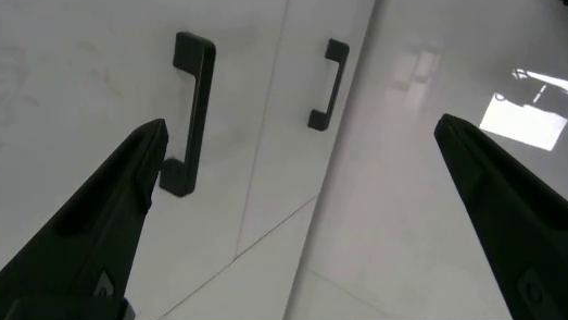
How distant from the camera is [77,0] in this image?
14.4 centimetres

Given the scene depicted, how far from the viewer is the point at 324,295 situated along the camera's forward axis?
0.72m

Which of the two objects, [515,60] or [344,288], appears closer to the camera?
[515,60]

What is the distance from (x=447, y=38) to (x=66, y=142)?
1.689 ft

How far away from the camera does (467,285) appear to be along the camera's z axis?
57.7cm

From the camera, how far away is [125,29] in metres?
0.17

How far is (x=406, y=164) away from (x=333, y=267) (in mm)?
251

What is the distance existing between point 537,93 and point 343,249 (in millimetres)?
400

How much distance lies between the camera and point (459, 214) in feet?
1.83

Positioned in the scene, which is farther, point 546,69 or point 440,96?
point 440,96

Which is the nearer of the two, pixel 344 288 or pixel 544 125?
pixel 544 125

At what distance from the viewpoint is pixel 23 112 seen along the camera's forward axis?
0.475 feet

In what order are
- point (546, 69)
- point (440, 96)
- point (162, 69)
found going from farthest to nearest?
point (440, 96) > point (546, 69) > point (162, 69)

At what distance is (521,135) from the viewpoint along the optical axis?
493mm

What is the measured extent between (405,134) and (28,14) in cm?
53.0

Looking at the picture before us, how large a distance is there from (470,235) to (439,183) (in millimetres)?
93

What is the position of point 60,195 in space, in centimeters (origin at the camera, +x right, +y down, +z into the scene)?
(-10.9, 1.7, 17.1)

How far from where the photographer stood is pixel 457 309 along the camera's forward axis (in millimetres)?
594

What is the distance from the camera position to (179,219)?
26.7 cm

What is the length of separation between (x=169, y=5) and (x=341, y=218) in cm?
54.2

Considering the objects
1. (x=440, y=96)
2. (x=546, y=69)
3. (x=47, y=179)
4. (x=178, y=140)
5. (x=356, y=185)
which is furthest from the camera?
(x=356, y=185)

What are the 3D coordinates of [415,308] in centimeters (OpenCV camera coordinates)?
(23.3, 26.4, 63.2)

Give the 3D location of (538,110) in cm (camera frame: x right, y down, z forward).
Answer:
(34.4, -6.7, 47.8)
